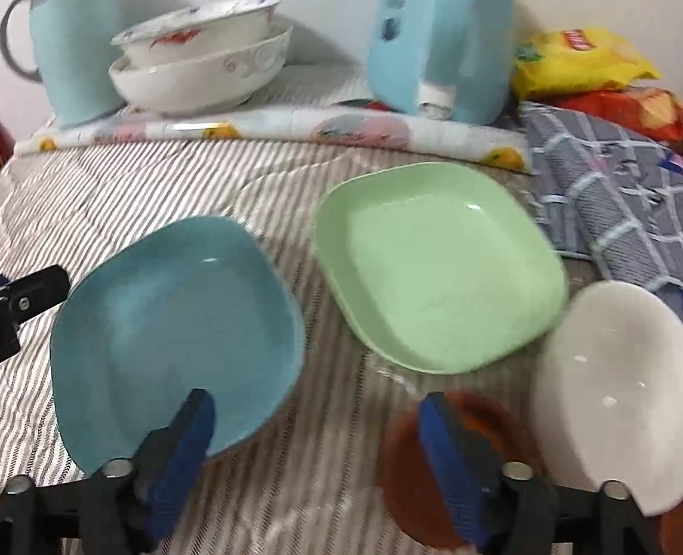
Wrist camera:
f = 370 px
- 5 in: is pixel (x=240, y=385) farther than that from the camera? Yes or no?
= Yes.
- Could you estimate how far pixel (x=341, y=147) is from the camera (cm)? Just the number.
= 30.3
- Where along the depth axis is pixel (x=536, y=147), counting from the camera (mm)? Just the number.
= 251
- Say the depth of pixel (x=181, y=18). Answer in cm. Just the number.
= 33.8
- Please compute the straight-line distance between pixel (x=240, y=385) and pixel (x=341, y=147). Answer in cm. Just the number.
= 21.6
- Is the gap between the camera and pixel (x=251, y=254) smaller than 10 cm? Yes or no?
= No.
